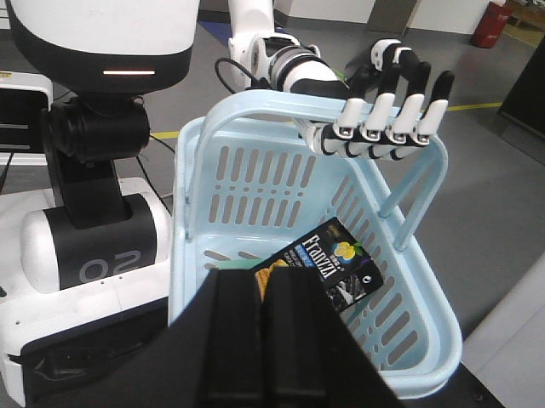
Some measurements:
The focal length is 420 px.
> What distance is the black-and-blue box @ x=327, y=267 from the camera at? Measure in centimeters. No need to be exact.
about 42 centimeters
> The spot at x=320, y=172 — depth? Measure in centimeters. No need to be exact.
about 49 centimeters
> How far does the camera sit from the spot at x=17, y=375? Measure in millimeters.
about 820 millimeters
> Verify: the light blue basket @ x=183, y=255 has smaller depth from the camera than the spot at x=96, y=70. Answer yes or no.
yes
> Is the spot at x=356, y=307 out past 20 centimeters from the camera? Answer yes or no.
yes
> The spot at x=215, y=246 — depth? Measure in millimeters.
about 518 millimeters
